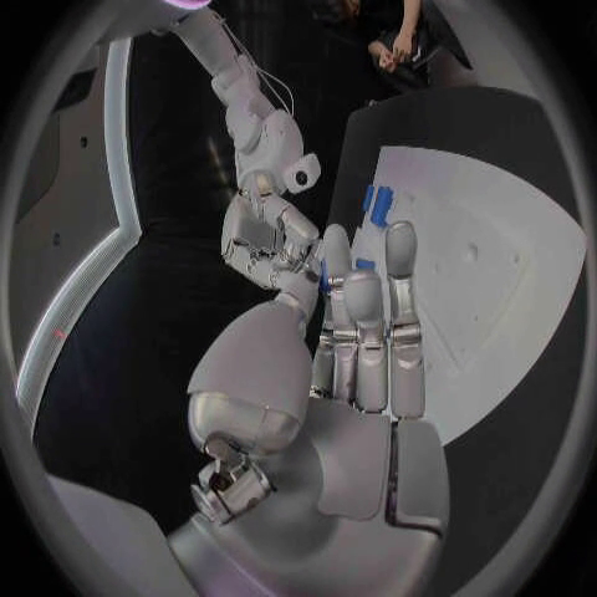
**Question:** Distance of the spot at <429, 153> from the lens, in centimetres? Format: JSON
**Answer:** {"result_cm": 16.4}

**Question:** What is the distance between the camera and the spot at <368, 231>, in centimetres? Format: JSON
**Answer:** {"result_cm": 35.1}

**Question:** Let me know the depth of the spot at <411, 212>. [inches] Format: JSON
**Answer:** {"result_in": 8.3}

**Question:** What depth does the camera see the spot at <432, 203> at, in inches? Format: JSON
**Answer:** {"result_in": 6.7}

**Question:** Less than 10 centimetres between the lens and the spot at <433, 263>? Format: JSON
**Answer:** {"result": false}

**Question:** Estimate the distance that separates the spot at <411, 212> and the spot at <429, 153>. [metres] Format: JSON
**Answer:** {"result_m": 0.079}

